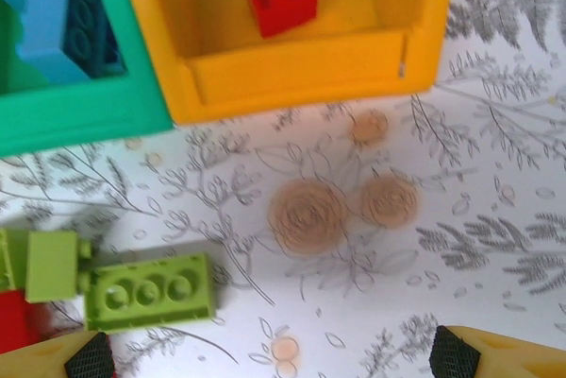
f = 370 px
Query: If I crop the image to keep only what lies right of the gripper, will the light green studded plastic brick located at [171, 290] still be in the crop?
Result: No
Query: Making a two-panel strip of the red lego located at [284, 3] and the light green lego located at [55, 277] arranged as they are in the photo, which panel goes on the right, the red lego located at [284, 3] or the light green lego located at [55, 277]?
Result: The red lego
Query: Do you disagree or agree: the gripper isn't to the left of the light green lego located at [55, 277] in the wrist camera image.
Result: Agree
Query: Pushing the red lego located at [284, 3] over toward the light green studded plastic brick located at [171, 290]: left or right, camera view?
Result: Left
